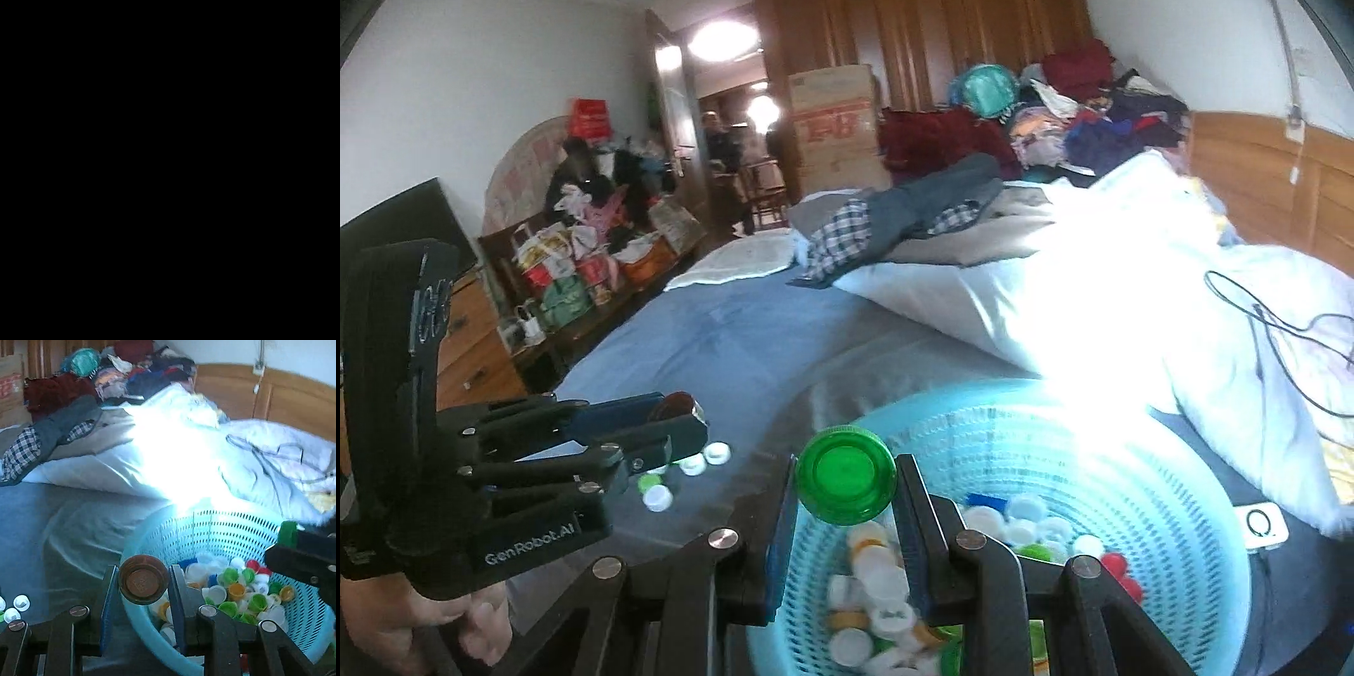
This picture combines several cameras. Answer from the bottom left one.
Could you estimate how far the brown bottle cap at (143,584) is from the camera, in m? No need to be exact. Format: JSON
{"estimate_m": 0.11}
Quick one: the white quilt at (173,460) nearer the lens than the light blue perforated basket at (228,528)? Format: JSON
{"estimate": false}
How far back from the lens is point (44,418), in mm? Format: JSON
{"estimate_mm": 782}
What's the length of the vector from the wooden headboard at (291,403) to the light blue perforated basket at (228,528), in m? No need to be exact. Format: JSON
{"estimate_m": 1.11}
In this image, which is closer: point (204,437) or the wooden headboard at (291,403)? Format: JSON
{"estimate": "point (204,437)"}
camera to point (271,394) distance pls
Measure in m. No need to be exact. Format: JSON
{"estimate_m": 1.07}
